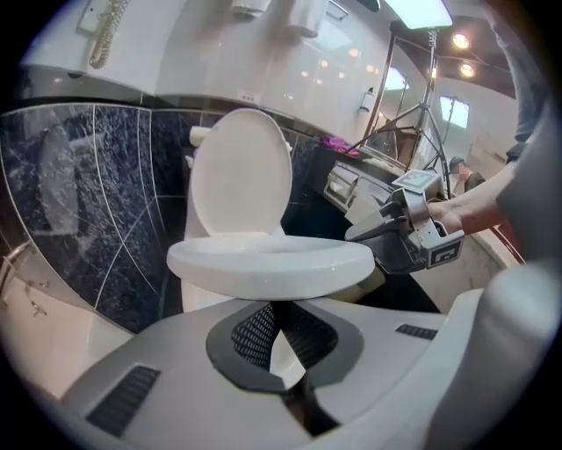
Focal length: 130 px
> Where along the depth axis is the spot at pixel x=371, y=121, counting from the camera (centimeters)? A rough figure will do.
About 65 centimeters.
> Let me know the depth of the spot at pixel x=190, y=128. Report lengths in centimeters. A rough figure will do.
About 44 centimeters.
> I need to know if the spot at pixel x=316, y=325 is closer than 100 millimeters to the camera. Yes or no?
Yes.
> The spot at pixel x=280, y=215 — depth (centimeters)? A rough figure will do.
About 55 centimeters.
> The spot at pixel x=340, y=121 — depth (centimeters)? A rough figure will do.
About 62 centimeters.
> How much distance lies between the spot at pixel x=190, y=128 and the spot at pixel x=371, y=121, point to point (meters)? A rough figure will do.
About 1.06 meters.
